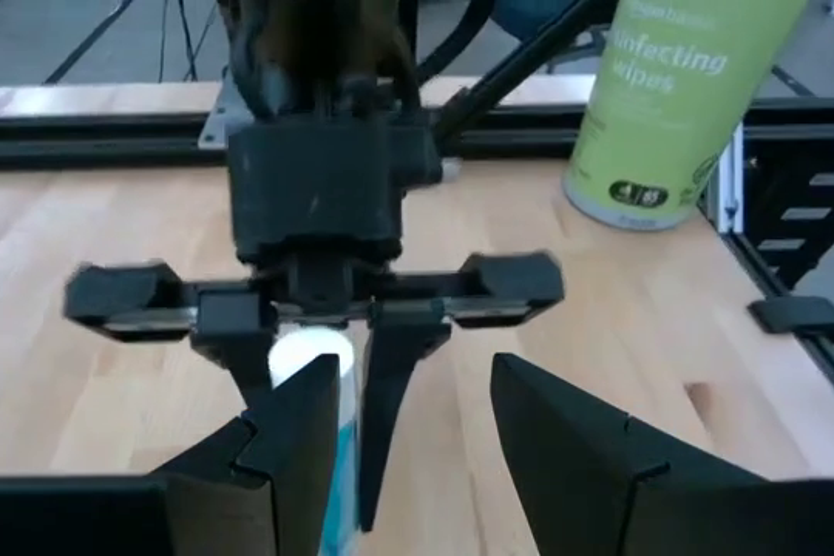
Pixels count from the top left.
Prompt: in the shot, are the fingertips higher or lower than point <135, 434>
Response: The fingertips are higher in the shot.

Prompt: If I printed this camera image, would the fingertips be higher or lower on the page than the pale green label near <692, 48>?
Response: In the camera image, the fingertips appear lower than the pale green label near <692, 48>.

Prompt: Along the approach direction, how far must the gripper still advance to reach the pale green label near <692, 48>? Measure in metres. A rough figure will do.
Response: Something like 0.25 metres.

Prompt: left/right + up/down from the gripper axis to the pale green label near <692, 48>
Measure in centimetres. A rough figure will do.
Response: It's 19 centimetres right and 9 centimetres up in the gripper's frame.

